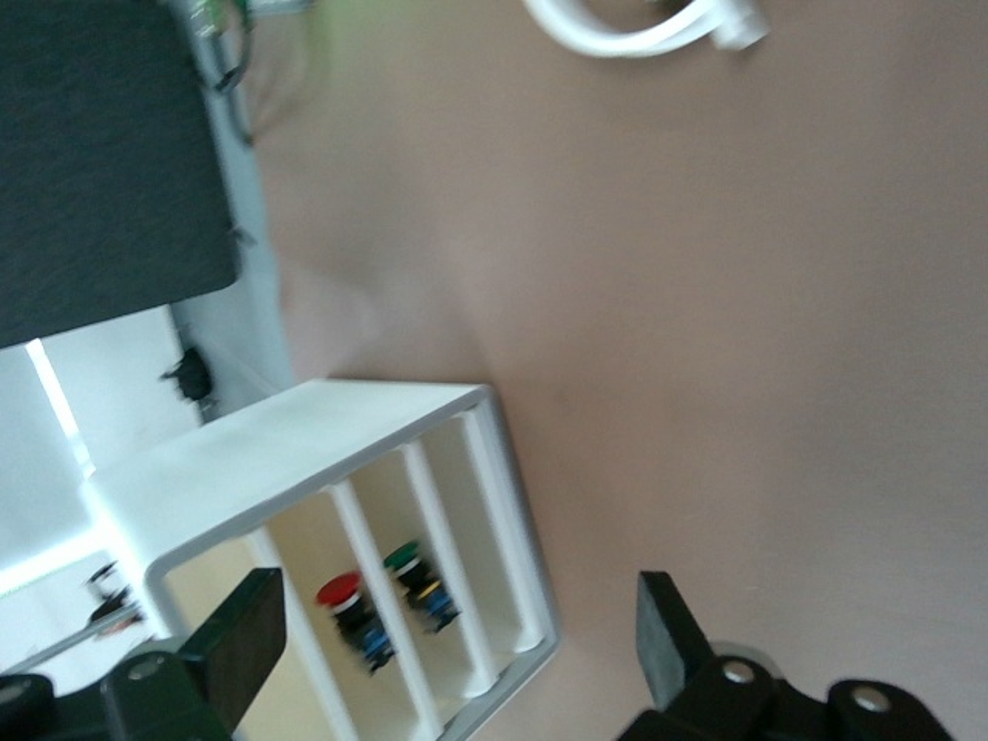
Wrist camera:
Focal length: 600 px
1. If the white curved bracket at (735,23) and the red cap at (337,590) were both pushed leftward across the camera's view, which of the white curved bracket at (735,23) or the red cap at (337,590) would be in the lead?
the red cap
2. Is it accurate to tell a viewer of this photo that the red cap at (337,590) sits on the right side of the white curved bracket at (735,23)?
no
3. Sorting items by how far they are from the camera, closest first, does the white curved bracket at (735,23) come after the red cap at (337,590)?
no
